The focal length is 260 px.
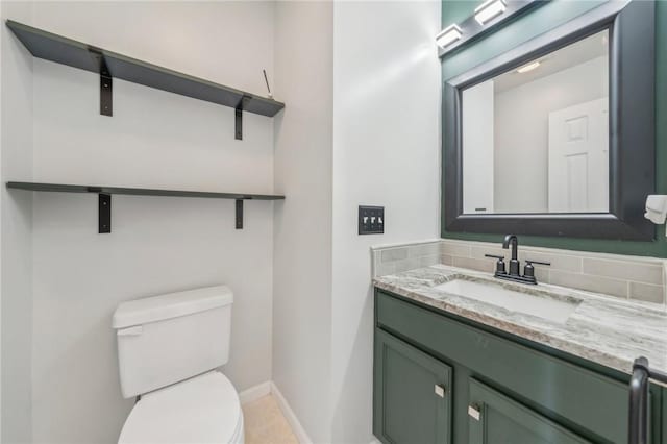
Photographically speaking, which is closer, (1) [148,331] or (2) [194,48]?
(1) [148,331]

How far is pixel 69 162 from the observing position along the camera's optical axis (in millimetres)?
1135

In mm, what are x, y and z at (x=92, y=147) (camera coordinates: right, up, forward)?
(-1094, 338, 1177)

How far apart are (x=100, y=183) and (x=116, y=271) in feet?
1.35

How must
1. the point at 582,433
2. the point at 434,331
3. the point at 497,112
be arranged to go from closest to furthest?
1. the point at 582,433
2. the point at 434,331
3. the point at 497,112

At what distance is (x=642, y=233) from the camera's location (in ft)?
3.12

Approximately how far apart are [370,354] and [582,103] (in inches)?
57.4

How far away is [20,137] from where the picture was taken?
1.00 m

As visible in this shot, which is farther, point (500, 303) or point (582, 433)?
point (500, 303)

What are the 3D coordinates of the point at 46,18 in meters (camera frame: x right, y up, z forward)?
(-1.20, 0.85, 1.08)

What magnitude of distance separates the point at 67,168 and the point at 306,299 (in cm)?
121

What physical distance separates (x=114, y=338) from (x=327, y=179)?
1251 mm

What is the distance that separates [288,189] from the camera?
149 centimetres

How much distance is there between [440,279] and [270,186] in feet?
3.74

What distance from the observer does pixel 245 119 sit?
1.57 meters

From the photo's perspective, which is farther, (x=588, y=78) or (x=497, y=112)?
(x=497, y=112)

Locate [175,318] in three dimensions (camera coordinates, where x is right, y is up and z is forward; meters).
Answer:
(-0.72, -0.44, 1.19)

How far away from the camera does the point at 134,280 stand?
1268 millimetres

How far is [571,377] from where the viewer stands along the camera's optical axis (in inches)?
25.4

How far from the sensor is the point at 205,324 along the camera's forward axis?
1268mm

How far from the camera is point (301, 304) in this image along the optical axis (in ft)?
4.46

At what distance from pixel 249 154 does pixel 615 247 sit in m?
1.80

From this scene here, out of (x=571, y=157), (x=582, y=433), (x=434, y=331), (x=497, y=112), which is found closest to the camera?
(x=582, y=433)
